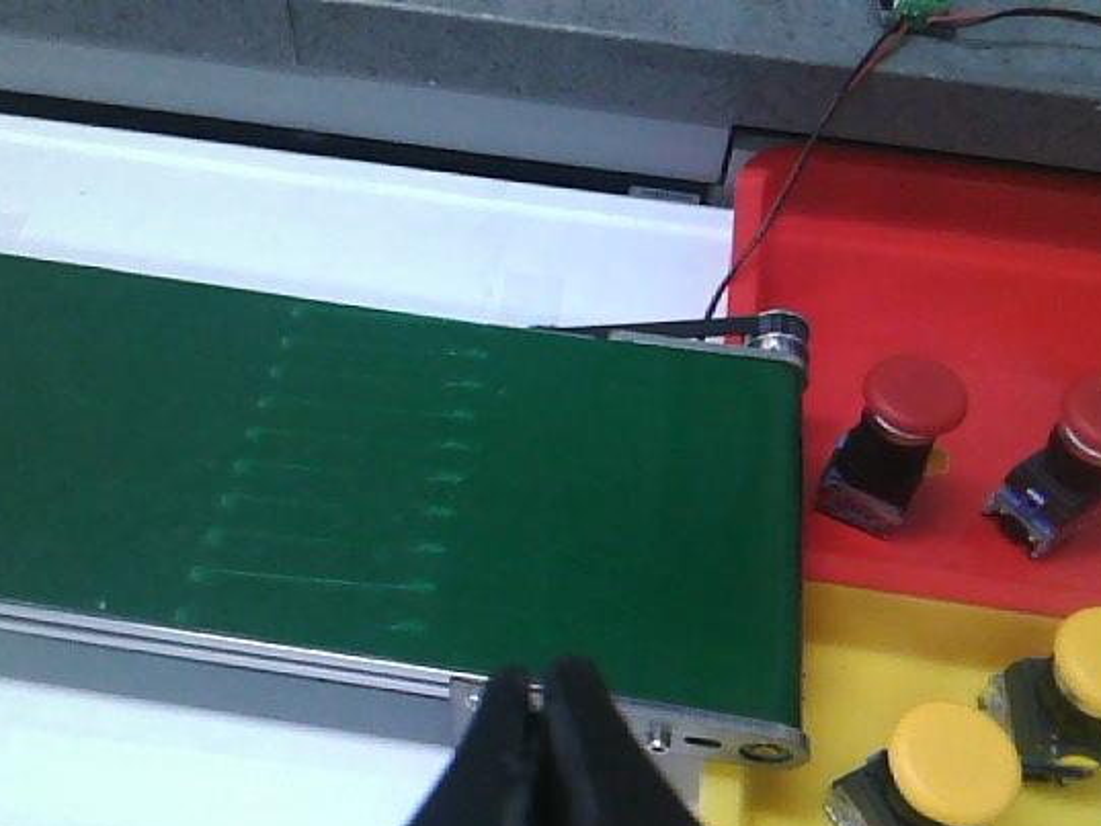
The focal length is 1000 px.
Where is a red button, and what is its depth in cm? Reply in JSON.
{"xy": [915, 394], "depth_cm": 38.2}
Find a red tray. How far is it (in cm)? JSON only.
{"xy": [1028, 277], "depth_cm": 52.5}
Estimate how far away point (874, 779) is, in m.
0.335
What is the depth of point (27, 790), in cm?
36.7
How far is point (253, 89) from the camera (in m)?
0.548
